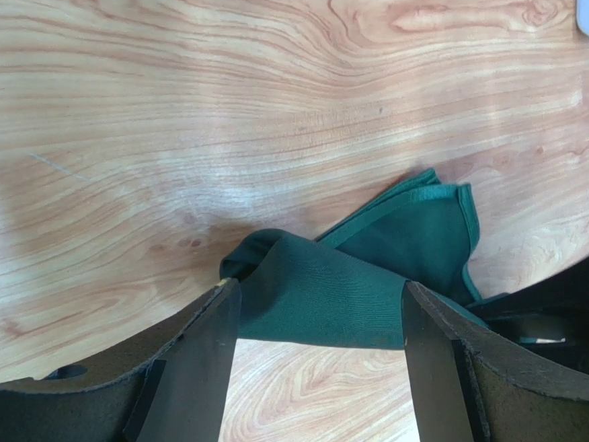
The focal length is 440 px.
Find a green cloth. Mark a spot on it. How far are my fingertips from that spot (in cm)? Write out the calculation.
Where the fingertips would meet: at (320, 292), depth ≈ 14.9 cm
Green cloth: at (321, 284), depth ≈ 20.3 cm
Forward = object depth − fingertip depth = 20.3 − 14.9 = 5.4 cm
Right of the fingertips ≈ 0.0 cm
Down from the fingertips ≈ 0.3 cm
Total distance = √(forward² + right² + down²) = √(5.4² + 0.0² + 0.3²) = 5.4 cm
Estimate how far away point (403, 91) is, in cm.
25.5
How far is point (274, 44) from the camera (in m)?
0.207
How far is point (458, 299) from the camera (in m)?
0.294
